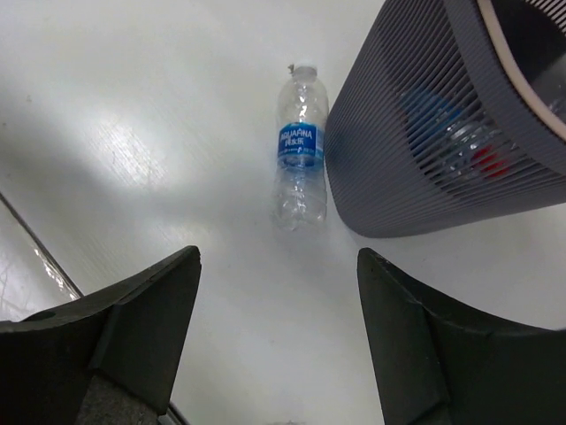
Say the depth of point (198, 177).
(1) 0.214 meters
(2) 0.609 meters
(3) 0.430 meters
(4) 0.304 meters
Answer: (3)
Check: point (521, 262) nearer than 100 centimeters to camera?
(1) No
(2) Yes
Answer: (2)
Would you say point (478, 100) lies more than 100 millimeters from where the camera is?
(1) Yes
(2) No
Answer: (1)
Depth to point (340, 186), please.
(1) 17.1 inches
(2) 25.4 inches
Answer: (1)
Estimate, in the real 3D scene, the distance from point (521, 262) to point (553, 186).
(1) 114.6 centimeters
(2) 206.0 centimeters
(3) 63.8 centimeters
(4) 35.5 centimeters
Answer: (4)
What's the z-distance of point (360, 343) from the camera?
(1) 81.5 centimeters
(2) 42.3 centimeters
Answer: (2)
